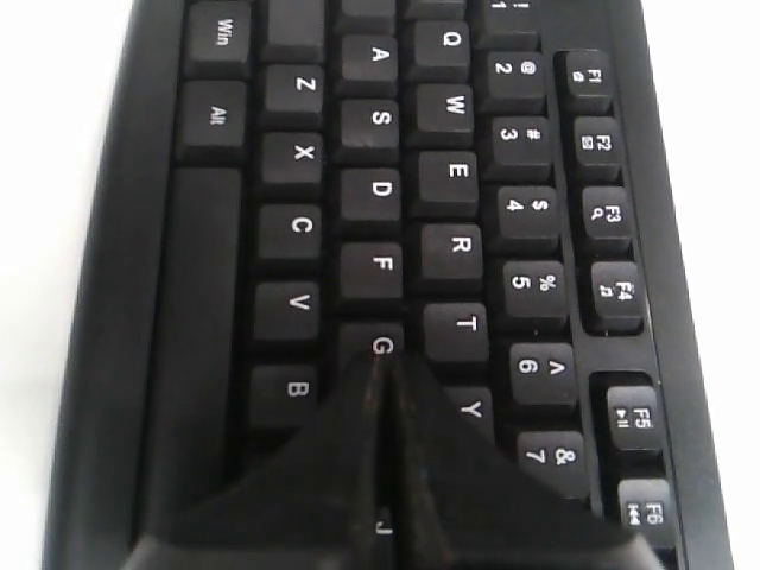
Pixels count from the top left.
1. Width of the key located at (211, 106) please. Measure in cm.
Around 1.7 cm, I'd say.
